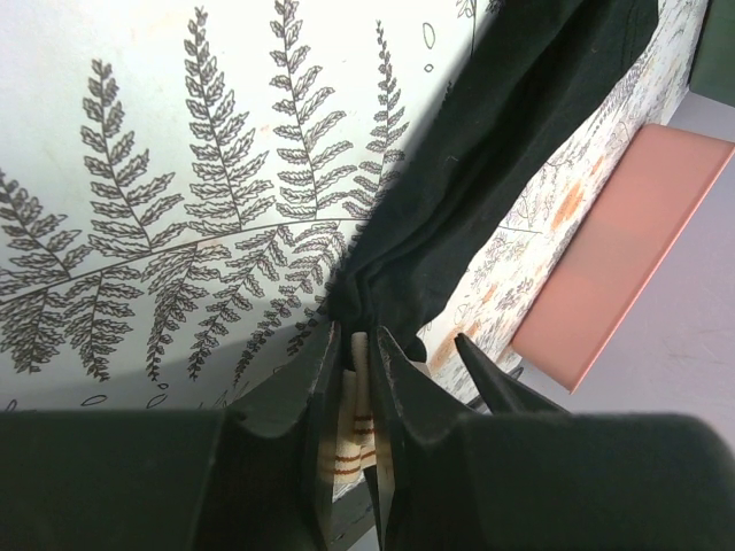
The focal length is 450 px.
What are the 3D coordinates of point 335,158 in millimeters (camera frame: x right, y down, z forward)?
(-6, -31, 115)

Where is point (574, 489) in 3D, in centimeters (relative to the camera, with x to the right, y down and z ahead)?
(1.5, 1.4, 3.0)

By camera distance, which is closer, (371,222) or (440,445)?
(440,445)

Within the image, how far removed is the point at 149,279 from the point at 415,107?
3.41 inches

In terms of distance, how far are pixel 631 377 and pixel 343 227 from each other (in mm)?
747

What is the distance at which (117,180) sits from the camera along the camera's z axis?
0.074 meters

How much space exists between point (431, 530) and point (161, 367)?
7.7cm

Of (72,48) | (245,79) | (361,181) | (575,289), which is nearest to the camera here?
(72,48)

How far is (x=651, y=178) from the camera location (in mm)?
454

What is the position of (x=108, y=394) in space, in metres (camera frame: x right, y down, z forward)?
(-0.054, 0.025, 0.097)

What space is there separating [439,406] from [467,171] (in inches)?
3.75

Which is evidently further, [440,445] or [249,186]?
[249,186]

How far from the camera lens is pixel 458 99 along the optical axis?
13.9 cm

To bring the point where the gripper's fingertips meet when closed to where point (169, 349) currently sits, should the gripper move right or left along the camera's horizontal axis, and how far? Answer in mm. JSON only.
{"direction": "left", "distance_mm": 42}

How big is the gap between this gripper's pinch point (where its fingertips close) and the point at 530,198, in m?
0.179

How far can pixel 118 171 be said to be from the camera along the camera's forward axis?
74 millimetres

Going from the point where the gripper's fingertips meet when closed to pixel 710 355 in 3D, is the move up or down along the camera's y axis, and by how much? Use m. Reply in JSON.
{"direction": "down", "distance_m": 0.094}

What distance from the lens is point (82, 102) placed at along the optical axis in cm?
6.5

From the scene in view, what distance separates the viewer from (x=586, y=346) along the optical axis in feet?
1.568

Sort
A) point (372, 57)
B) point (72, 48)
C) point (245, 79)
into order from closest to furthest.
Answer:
1. point (72, 48)
2. point (245, 79)
3. point (372, 57)

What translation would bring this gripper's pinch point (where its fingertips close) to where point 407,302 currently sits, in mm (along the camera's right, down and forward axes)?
(19, -10, 14)

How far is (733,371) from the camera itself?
644 mm

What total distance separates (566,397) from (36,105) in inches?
33.14

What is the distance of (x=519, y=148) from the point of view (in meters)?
0.150

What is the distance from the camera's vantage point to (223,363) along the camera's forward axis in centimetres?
12.3

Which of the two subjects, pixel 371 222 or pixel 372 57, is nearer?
pixel 372 57

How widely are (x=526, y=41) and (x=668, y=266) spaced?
0.692 m
